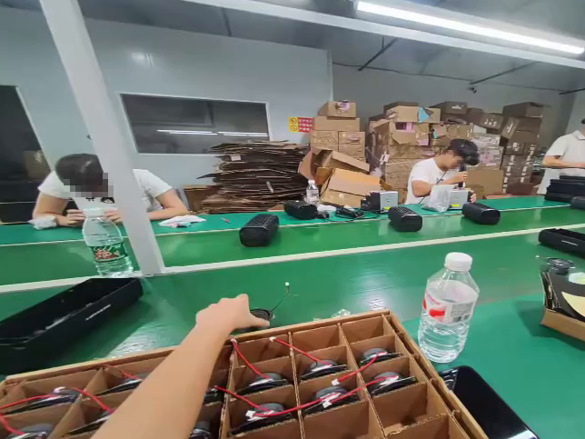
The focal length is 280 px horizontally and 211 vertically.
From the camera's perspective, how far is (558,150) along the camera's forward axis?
178.3cm

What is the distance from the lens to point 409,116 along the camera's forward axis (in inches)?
130.15

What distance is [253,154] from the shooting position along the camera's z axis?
3797 mm

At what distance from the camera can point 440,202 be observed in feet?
4.51

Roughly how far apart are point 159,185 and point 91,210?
36.95 inches

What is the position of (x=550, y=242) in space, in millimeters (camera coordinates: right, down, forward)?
(877, 104, 780)

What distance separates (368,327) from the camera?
1.373 ft

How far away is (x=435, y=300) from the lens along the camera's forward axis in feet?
1.11

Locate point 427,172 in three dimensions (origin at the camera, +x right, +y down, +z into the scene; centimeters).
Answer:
(95.1, -44.7, 185.3)

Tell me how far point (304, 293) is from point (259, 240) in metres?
0.42

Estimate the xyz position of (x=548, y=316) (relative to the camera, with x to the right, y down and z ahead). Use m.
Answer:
(0.441, 0.228, 0.391)

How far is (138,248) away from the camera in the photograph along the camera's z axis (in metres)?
0.85

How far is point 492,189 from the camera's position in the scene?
4362 mm

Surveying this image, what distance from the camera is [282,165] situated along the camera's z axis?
373.9 centimetres
